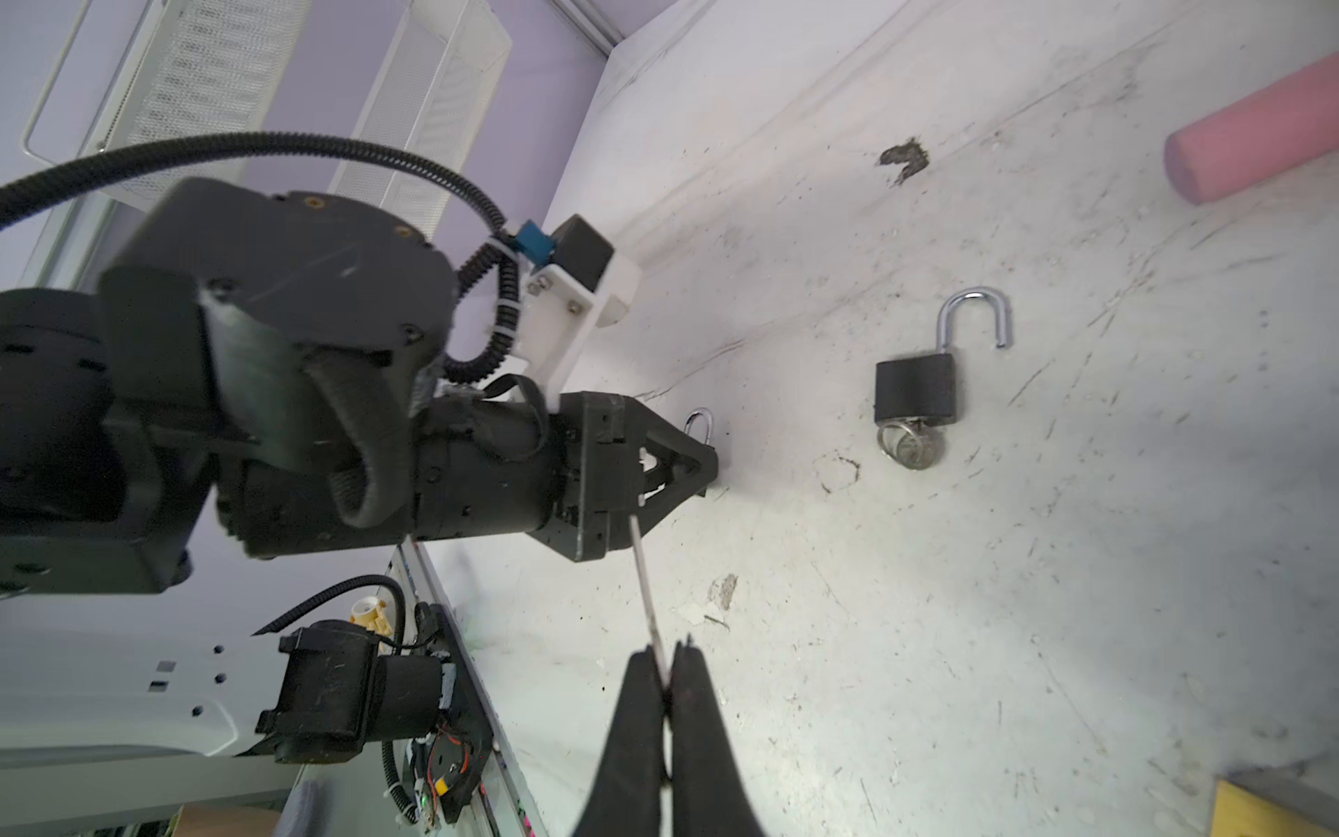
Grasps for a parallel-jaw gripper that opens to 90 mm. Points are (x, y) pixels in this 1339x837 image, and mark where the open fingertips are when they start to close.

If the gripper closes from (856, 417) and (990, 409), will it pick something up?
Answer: Yes

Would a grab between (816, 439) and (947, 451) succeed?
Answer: No

